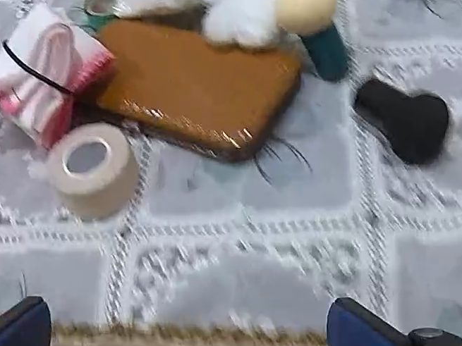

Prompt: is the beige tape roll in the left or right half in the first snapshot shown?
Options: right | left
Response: left

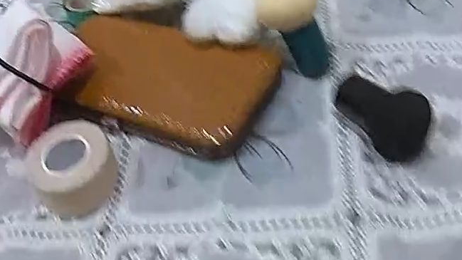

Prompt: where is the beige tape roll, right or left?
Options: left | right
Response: left

